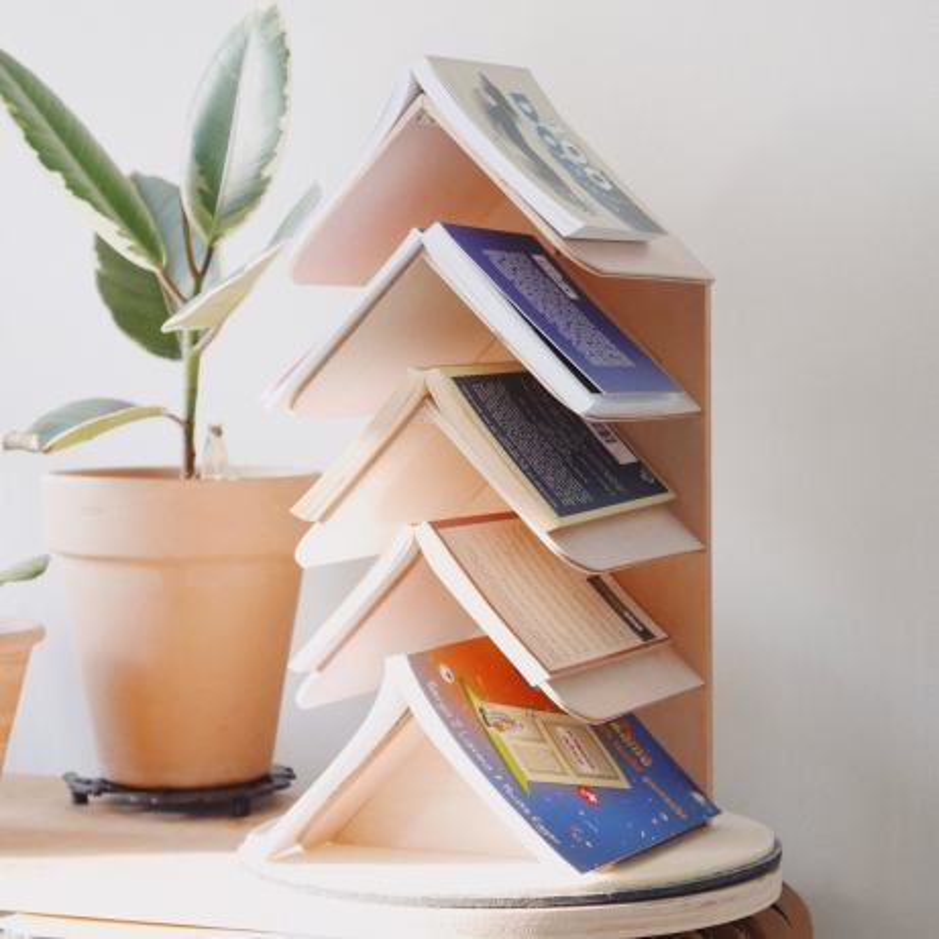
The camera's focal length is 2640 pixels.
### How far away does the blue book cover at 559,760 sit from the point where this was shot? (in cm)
About 147.5 cm.

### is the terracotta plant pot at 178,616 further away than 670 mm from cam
Yep

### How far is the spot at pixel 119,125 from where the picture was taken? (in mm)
It's roughly 1915 mm from the lens.

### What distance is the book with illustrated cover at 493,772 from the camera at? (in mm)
Somewhere near 1428 mm.

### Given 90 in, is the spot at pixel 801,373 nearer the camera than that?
Yep

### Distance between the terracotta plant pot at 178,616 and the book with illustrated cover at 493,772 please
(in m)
Straight line: 0.315 m.

